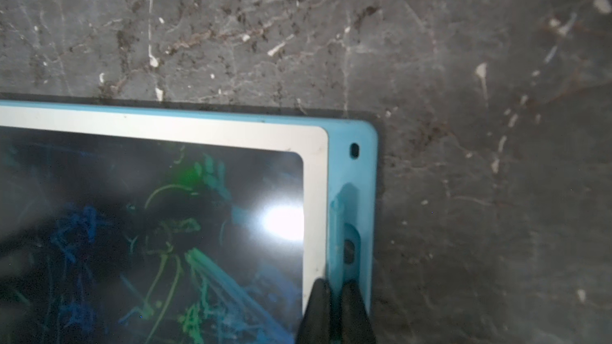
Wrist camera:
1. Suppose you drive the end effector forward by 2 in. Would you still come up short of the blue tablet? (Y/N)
N
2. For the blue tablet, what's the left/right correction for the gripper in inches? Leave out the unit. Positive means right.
-3.1
